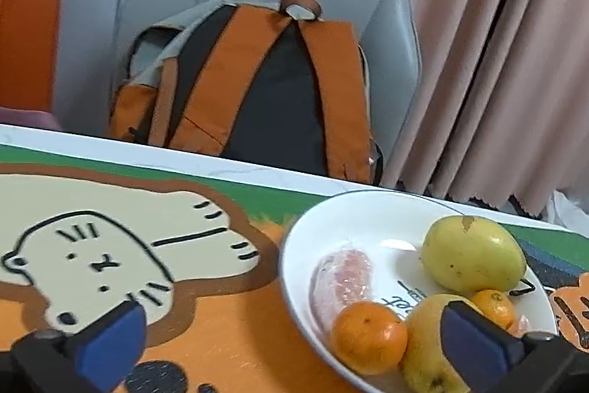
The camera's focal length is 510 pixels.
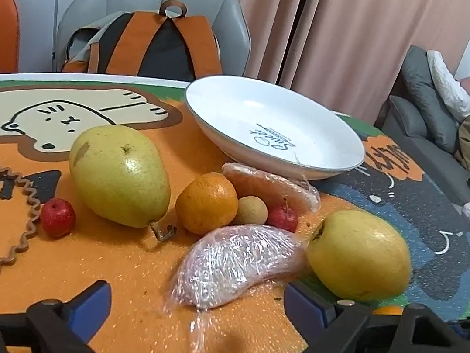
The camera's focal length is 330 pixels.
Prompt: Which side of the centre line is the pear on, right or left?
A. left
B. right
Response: A

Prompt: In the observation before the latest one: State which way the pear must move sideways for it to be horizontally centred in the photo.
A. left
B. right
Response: A

